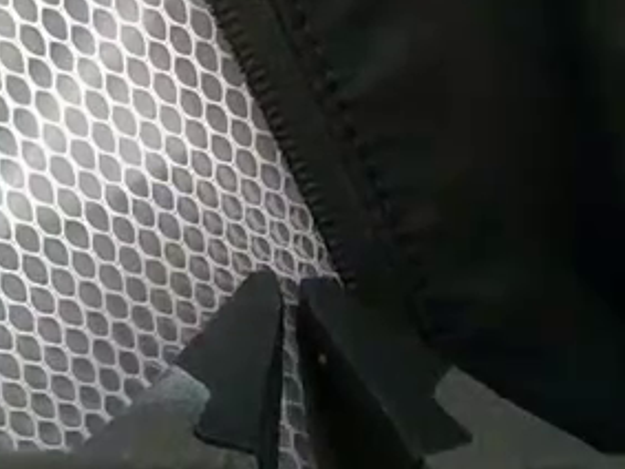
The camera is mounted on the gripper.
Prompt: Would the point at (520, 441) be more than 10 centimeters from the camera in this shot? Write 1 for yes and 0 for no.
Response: 0

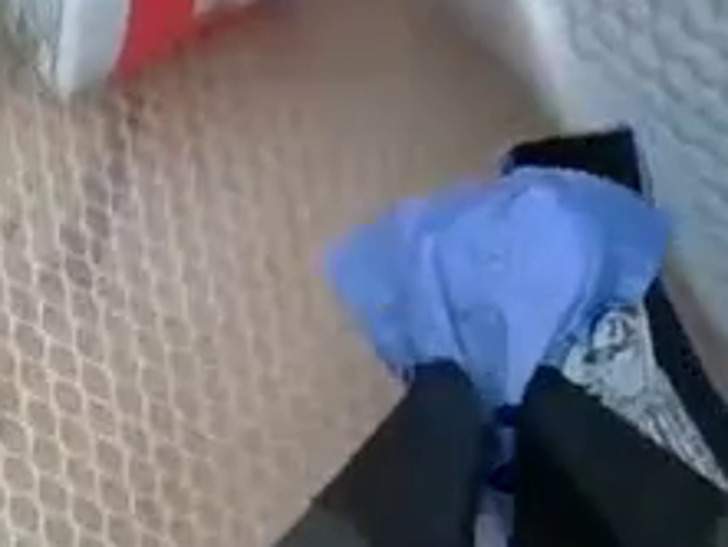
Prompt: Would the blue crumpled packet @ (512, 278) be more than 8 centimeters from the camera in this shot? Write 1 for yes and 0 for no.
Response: 1

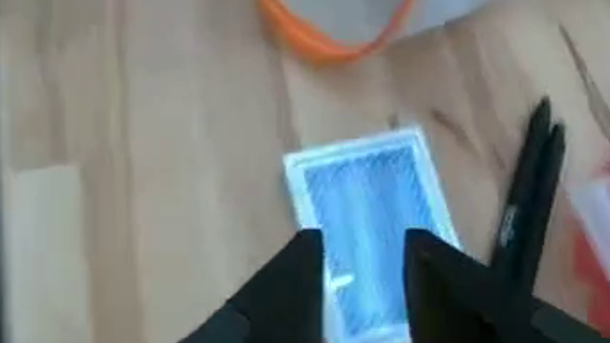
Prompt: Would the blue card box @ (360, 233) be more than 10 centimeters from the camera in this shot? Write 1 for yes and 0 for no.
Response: 1

